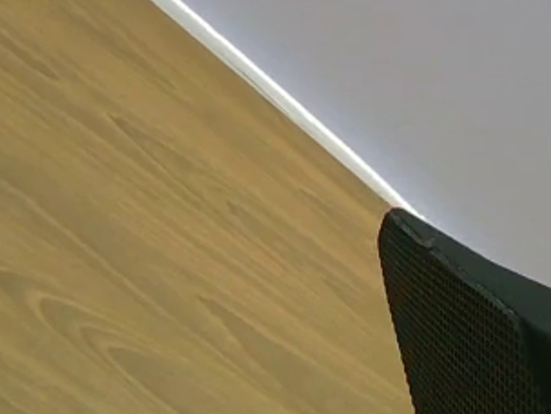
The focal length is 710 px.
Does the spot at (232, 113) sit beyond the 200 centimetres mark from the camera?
no

